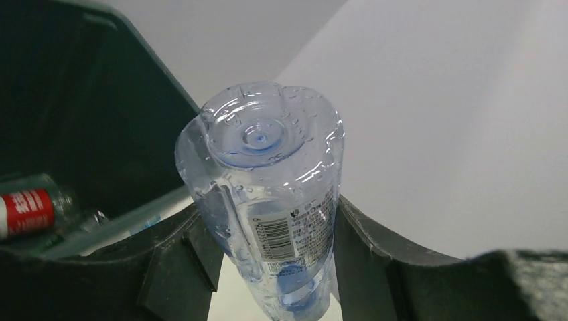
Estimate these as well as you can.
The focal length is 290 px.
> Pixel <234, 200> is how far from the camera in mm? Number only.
96
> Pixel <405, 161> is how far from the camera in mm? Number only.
768
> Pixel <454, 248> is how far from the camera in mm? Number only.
758
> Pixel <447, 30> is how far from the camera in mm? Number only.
674
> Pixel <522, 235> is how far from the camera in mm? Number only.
687
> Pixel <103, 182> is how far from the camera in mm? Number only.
464
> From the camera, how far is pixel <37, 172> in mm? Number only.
508
